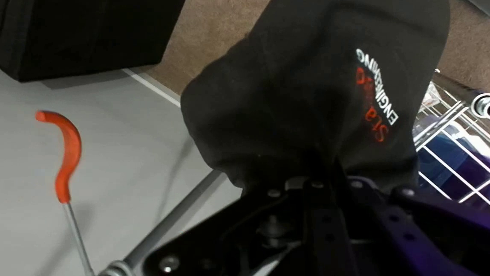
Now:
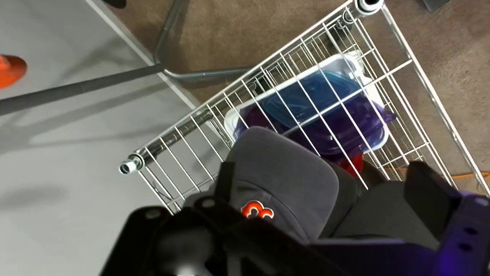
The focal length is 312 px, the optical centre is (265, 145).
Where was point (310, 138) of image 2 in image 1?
hidden
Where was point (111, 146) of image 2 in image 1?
hidden
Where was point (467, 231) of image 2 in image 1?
on the gripper
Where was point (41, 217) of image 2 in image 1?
out of view
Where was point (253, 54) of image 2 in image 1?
hidden
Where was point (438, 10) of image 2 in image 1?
out of view
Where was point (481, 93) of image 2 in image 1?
out of view
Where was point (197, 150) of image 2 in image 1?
hidden
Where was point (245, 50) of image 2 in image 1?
hidden
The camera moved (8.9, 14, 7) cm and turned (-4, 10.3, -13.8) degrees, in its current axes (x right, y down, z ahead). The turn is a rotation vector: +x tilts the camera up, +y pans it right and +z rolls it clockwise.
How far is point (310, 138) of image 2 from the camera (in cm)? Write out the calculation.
Same point in image 1: hidden, so can't triangulate
Depth by eye ≈ 54.9 cm
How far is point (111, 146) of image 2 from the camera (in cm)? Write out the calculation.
Same point in image 1: hidden, so can't triangulate
Depth by eye ≈ 89.9 cm
